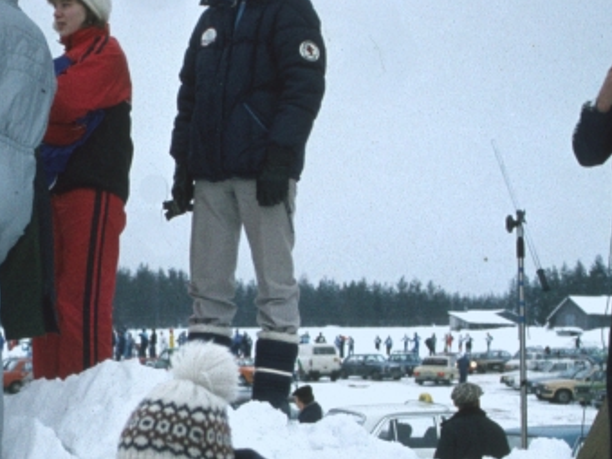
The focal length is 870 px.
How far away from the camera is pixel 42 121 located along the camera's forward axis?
349 cm

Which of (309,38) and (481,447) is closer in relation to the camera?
(309,38)

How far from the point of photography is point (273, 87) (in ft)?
13.4

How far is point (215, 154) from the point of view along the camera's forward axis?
4.05 meters

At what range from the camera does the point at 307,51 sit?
4.05 m

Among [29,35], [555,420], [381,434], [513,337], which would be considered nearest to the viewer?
[29,35]

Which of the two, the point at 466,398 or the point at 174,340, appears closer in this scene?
the point at 466,398

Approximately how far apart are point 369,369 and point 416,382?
421 centimetres

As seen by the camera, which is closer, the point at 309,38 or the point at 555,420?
the point at 309,38

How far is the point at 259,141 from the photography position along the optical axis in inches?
157

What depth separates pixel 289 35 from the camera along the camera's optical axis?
4.07m

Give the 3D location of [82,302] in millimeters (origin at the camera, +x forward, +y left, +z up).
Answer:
(4012, 1053, -344)

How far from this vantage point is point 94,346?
13.3ft

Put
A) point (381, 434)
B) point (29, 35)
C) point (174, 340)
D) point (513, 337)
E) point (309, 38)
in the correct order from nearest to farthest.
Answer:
point (29, 35) → point (309, 38) → point (381, 434) → point (174, 340) → point (513, 337)

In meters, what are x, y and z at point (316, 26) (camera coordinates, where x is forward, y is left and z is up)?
(4.19, -0.05, 0.97)

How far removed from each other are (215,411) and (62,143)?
2.44 m

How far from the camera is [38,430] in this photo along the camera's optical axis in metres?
3.26

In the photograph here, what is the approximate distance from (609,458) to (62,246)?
271cm

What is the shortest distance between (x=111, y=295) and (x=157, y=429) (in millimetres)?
2310

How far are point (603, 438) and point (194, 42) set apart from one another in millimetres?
2871

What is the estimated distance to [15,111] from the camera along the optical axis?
3351mm

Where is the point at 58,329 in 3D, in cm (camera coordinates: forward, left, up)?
(382, 111, -45)

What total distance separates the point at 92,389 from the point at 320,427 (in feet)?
3.09
